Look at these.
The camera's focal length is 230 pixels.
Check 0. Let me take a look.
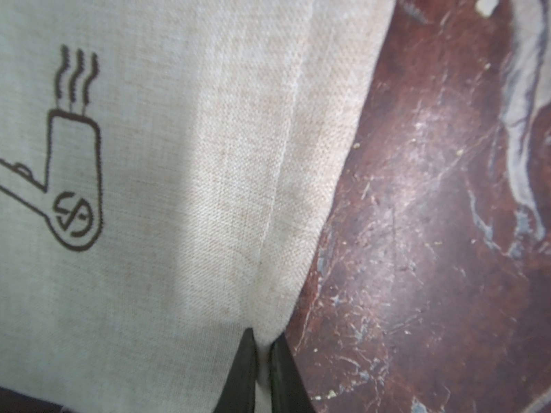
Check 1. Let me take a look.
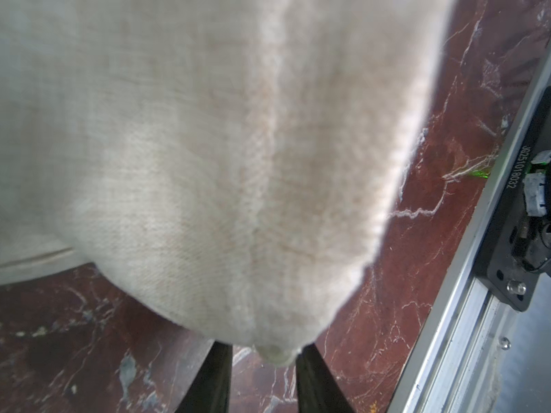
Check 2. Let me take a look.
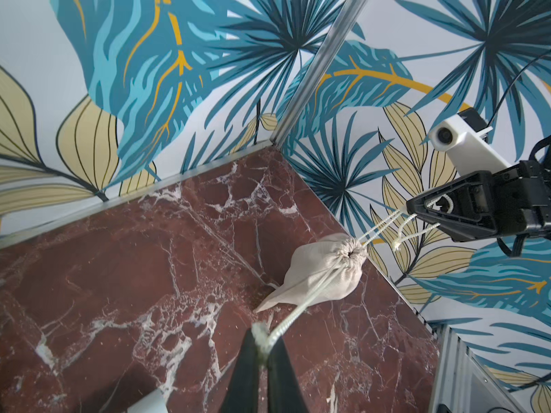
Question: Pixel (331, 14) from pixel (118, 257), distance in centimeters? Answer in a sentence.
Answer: The actual distance between pixel (331, 14) and pixel (118, 257) is close to 65.0 cm.

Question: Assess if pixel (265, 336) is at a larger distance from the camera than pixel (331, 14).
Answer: no

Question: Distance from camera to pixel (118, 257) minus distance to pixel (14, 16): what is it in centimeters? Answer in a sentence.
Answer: From the viewpoint, pixel (118, 257) is farther than pixel (14, 16) by approximately 19.1 cm.

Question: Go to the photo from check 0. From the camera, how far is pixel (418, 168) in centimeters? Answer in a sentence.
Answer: Relative to the camera, pixel (418, 168) sits at a depth of 8.6 cm.

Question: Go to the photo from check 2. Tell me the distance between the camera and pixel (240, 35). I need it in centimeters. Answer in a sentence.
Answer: Pixel (240, 35) lies at roughly 39.1 cm from the camera.

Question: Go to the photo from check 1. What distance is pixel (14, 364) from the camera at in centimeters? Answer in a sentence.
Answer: The picture puts pixel (14, 364) at a depth of 9.0 cm.

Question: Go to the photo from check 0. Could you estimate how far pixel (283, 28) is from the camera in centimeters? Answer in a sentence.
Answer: From the lens, pixel (283, 28) is about 7.3 cm away.

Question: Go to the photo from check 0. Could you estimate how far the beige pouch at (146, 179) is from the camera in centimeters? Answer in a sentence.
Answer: The z-distance from the camera to the beige pouch at (146, 179) is 8.8 cm.

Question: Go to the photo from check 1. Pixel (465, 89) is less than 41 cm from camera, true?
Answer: yes

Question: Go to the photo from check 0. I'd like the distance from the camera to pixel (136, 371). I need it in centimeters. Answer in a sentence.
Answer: Along the camera's viewing axis, pixel (136, 371) is 10.6 cm out.

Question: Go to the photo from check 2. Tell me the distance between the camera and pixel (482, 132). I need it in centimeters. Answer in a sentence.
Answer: In camera coordinates, pixel (482, 132) has a depth of 29.1 cm.

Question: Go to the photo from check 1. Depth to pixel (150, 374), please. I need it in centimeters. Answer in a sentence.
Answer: The estimated depth of pixel (150, 374) from the camera is 11.1 cm.

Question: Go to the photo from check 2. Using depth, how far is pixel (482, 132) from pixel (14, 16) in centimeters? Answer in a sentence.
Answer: The actual distance between pixel (482, 132) and pixel (14, 16) is close to 49.4 cm.

